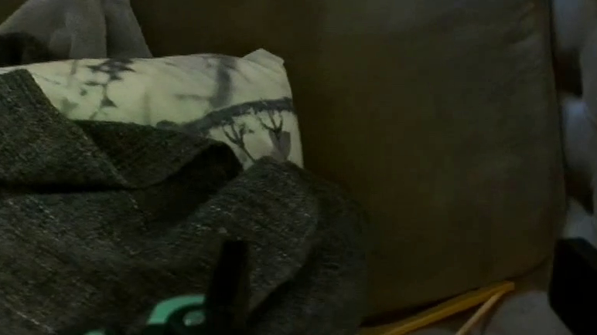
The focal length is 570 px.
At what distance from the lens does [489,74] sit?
0.725 m

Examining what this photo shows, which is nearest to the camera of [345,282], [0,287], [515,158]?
[0,287]

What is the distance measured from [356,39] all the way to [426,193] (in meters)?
0.216

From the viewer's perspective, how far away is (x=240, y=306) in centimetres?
13.5

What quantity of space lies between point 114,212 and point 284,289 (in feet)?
0.535

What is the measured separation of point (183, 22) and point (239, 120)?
7.33 inches

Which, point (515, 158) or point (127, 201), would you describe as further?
point (515, 158)

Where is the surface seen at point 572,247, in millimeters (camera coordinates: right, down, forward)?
(73, 21, 151)

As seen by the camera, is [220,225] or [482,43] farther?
[482,43]

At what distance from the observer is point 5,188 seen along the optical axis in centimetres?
38.3

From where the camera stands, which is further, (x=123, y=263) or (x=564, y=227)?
(x=564, y=227)

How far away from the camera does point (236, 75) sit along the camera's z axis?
0.587 m

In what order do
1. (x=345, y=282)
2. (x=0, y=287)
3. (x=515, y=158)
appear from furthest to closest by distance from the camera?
1. (x=515, y=158)
2. (x=345, y=282)
3. (x=0, y=287)

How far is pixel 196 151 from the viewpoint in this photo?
18.52 inches

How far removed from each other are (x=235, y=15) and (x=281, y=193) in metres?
0.284

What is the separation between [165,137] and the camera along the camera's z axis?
0.459 m

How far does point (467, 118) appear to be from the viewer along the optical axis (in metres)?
0.729

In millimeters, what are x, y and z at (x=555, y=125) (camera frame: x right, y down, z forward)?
(342, -56, 760)

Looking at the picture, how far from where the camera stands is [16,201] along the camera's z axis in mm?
369

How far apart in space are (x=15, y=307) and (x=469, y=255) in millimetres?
574

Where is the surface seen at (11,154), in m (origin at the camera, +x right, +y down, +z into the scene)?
(-0.193, -0.008, 0.383)

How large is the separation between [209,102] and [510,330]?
49.1 cm

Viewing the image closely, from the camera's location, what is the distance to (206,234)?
1.405 ft
